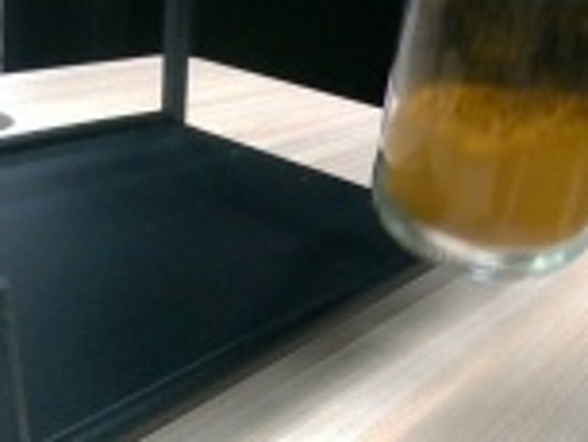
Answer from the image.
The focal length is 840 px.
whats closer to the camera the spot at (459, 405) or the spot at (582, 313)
The spot at (459, 405).
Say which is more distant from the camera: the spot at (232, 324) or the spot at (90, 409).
The spot at (232, 324).
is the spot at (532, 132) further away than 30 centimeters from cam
No.
